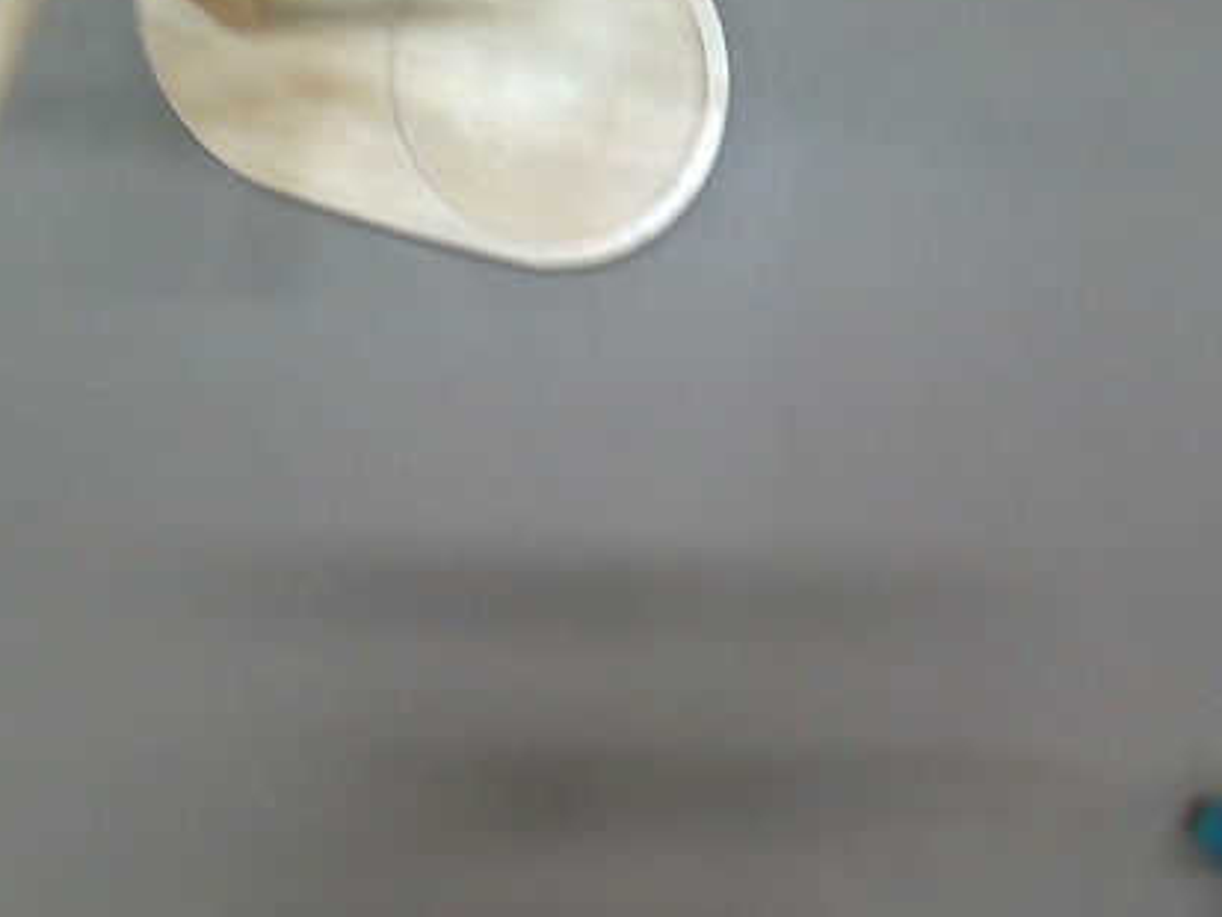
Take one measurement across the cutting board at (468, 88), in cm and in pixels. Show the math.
Real size ≈ 21.2 cm
Opposite edges: (161, 88), (726, 88)
Apparent size = 726 - 161 = 565 px
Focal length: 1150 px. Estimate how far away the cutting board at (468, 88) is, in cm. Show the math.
Distance = focal length × real size / apparent size = 1150 × 21.2 / 565 = 43.2 cm
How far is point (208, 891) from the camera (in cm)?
51.0
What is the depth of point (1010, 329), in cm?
47.2
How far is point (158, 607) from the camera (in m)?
0.478
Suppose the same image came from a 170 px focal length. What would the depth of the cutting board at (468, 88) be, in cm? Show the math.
Distance = focal length × real size / apparent size = 170 × 21.2 / 565 = 6.4 cm
